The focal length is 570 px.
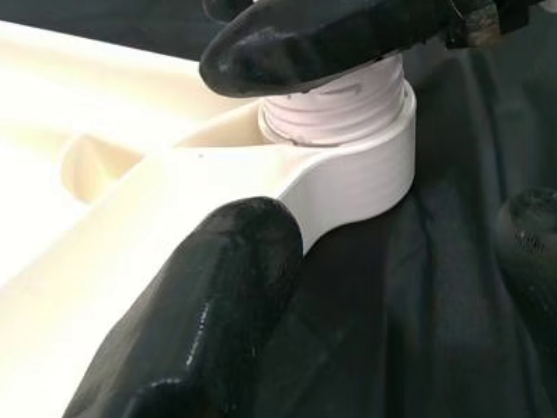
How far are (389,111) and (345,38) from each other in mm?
51

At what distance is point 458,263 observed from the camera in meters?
0.200

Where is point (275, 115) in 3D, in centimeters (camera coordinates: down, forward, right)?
(-3.2, 19.2, -0.1)

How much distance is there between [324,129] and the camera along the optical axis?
0.607 feet

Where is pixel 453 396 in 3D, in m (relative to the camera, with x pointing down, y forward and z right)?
(0.057, 0.167, 0.053)

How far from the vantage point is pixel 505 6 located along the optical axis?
0.143 metres

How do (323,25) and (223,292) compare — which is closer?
(223,292)

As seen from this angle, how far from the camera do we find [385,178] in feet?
0.659

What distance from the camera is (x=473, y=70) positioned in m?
0.273

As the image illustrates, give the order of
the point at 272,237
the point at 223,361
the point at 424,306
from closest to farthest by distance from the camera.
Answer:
the point at 223,361 < the point at 272,237 < the point at 424,306

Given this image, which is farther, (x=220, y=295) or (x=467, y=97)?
(x=467, y=97)

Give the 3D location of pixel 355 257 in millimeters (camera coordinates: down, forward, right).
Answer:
(18, 213, 29)

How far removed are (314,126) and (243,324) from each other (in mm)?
125

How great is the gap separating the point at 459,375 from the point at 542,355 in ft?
0.320

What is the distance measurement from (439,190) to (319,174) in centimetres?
6.3

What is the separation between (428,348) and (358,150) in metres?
0.069

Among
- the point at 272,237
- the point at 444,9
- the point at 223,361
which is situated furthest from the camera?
the point at 444,9

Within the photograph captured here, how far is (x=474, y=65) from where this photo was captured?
276mm

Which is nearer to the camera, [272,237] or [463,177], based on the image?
[272,237]

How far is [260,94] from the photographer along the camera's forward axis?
16.0cm

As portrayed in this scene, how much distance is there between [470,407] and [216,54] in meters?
0.125

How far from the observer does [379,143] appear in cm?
19.0

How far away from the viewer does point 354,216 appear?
209 millimetres
